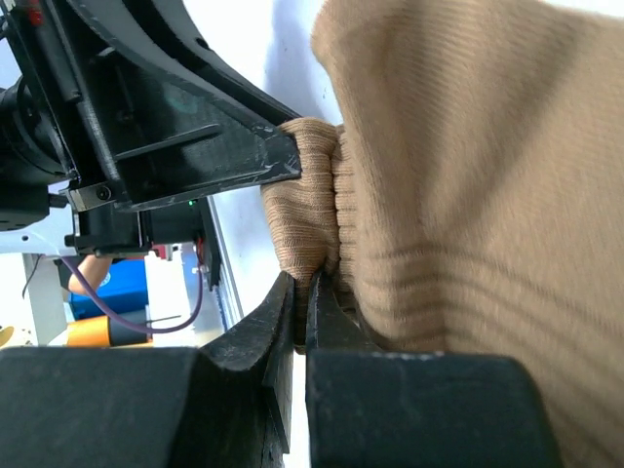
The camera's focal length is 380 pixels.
Query: nearer the camera? the point at column 578, row 150 or the point at column 178, row 14
Result: The point at column 578, row 150
Query: 4 centimetres — is the point at column 502, row 292 closer than that to the camera? (Y/N)
Result: N
Query: Is the gap between the camera and the point at column 199, row 105 smaller than 30 centimetres? (Y/N)
Result: Y
Query: How far does the point at column 579, row 327 lie from the point of view of this shot?
Result: Roughly 7.0 centimetres
Query: distance from camera to the point at column 329, row 26?
Result: Roughly 10.6 centimetres
Query: In this photo, does the point at column 67, row 194 lie less than 6 centimetres from the point the shot was taken from? (Y/N)
Result: N
